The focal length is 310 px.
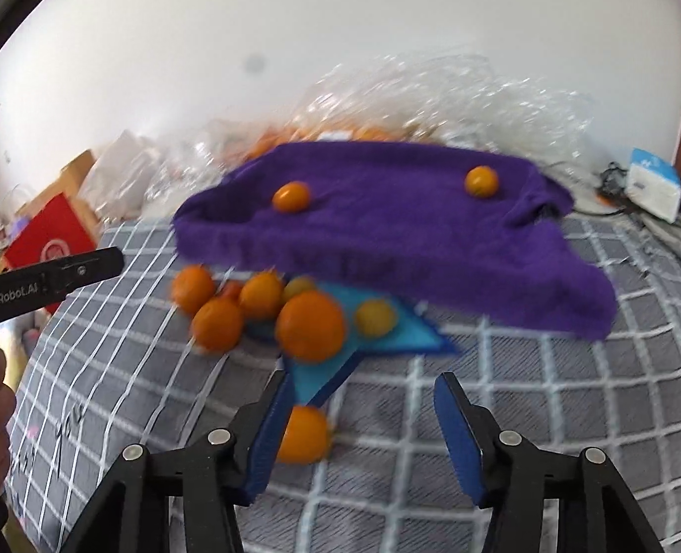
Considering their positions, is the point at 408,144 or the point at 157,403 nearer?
the point at 157,403

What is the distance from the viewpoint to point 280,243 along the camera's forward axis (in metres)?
0.23

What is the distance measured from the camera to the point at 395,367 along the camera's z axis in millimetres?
175

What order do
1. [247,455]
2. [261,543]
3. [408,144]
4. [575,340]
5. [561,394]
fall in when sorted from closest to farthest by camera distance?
[247,455], [261,543], [561,394], [575,340], [408,144]

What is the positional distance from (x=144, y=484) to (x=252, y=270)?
0.21 meters

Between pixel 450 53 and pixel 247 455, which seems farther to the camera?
pixel 450 53

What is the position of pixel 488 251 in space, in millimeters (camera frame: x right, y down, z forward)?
(118, -22, 226)

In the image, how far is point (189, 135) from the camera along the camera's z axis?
0.42m

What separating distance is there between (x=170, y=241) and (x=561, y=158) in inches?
20.64

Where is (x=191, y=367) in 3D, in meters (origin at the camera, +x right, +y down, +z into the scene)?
(-0.108, 0.063, 0.195)

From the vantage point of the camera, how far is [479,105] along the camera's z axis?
0.34 meters

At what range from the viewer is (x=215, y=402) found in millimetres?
172

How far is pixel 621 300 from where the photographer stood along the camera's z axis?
165mm

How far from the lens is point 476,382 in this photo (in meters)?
0.16

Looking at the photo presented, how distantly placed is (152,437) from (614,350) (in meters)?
0.32

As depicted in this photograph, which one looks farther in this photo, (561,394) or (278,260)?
(278,260)

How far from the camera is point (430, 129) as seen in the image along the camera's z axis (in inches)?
14.00

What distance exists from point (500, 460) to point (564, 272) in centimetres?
14.4

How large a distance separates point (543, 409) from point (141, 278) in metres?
0.38

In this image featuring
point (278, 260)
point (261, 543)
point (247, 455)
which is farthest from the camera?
point (278, 260)

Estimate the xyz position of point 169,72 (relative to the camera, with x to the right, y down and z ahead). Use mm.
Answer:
(-376, -448, 475)

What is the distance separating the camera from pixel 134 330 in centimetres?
23.4

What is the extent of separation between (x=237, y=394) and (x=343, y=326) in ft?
0.26
